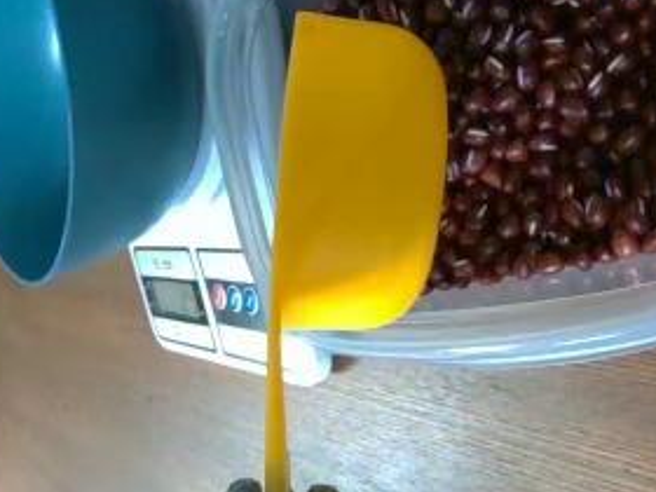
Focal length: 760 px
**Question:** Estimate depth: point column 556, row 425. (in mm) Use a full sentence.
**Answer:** From the viewpoint of this photo, point column 556, row 425 is 247 mm away.

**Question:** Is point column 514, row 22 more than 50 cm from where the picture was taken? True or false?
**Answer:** false

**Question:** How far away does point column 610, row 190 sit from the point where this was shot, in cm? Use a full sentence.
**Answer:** Point column 610, row 190 has a depth from the camera of 18.3 cm.

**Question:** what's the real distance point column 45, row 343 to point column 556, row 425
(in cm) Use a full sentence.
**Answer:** The Euclidean distance from point column 45, row 343 to point column 556, row 425 measures 52.1 cm.

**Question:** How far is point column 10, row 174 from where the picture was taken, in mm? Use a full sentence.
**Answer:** In this image, the depth of point column 10, row 174 is roughly 379 mm.

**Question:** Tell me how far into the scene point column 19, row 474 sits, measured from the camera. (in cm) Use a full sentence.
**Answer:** The camera is separated from point column 19, row 474 by 81.5 cm.

